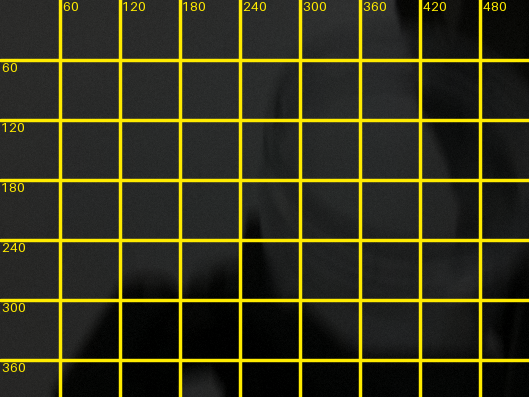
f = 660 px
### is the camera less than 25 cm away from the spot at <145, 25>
nope

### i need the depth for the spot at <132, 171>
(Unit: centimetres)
44

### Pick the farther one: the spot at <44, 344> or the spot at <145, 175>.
spot at <145, 175>

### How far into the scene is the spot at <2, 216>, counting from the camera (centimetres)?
42

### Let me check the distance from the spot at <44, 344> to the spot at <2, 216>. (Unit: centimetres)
10

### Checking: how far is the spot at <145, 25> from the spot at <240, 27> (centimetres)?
8

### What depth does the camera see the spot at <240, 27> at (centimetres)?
54

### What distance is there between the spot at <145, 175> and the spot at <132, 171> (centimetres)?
1

